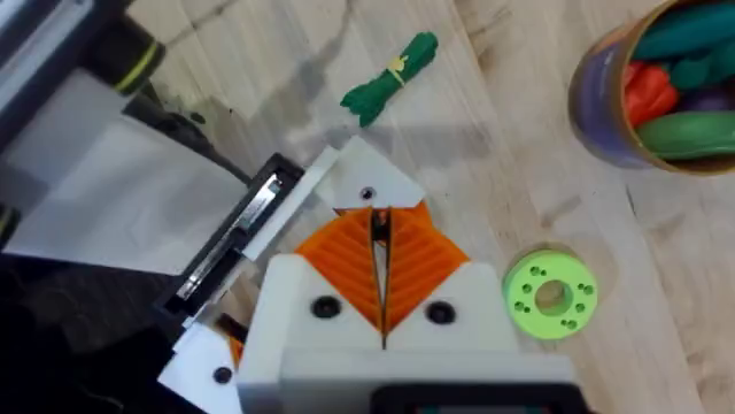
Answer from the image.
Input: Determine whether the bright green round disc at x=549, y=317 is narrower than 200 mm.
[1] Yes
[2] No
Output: [1] Yes
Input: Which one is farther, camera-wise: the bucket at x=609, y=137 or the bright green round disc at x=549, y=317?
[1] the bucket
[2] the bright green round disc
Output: [2] the bright green round disc
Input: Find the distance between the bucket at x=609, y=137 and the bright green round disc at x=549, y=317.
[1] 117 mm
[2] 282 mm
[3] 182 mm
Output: [3] 182 mm
